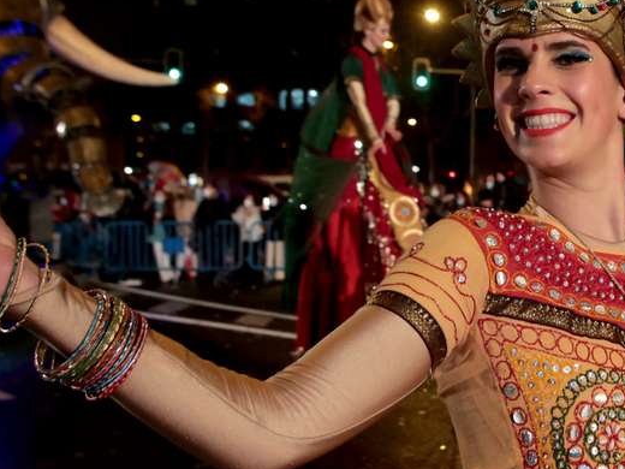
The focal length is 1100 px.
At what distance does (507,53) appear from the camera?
1.90m

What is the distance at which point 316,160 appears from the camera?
753 centimetres

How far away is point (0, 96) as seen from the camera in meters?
9.53

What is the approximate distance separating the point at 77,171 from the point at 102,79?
1.65m

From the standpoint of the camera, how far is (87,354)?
4.77 ft

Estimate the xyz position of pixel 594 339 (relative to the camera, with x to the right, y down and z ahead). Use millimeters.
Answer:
(452, 170, 1726)

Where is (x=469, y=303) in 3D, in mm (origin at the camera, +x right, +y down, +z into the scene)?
(244, 108, 1696)

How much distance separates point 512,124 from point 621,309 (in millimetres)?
385

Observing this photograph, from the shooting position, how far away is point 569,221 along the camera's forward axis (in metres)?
1.89

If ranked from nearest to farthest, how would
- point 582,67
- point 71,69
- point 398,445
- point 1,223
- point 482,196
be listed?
1. point 1,223
2. point 582,67
3. point 398,445
4. point 71,69
5. point 482,196

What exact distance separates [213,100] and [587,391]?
53050mm

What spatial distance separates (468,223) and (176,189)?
22549 mm

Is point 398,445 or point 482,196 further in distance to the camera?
point 482,196

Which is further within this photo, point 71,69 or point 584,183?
point 71,69

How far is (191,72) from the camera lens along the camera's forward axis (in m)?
65.6

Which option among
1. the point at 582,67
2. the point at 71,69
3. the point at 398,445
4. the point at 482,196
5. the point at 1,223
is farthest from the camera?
the point at 482,196

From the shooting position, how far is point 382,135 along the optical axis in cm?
734

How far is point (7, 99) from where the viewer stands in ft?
30.9

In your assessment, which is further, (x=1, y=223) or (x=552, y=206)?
(x=552, y=206)

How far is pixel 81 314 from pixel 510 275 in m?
0.66

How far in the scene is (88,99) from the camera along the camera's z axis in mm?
9270

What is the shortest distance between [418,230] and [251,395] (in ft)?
19.6

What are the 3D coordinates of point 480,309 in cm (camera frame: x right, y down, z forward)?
(26, 12, 172)
